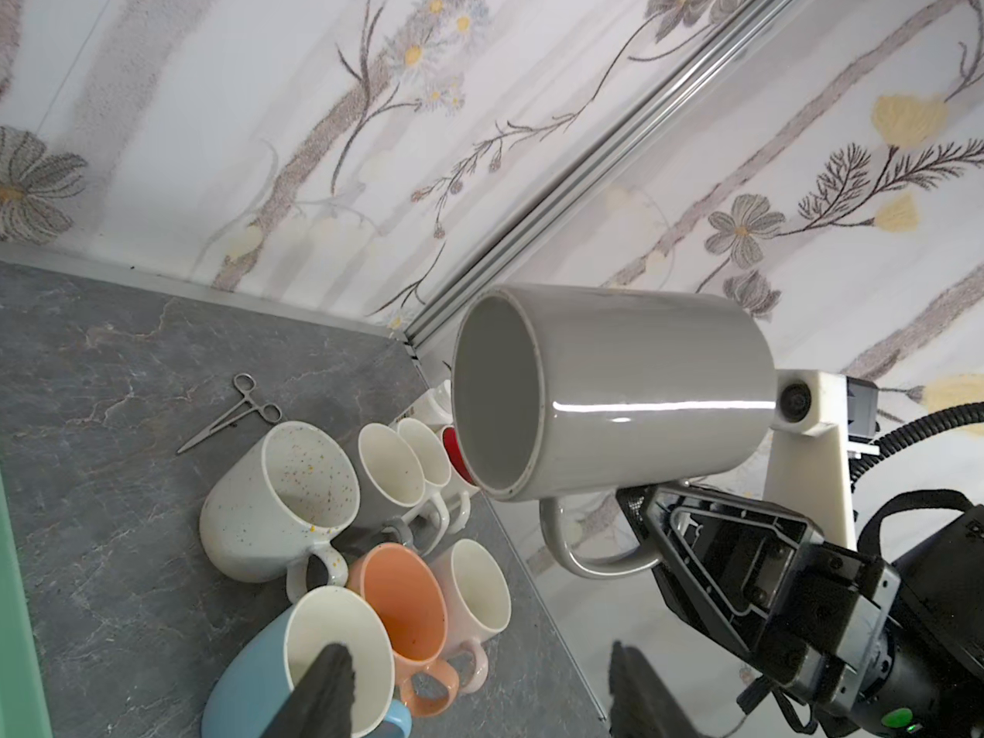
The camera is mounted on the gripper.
Input: Is the end effector positioned to the right of the grey ceramic mug? Reply YES or NO.
Output: NO.
Input: Will the fingertips go beyond the grey ceramic mug if the gripper is pushed forward 60 millimetres? Reply YES or NO.
Output: NO.
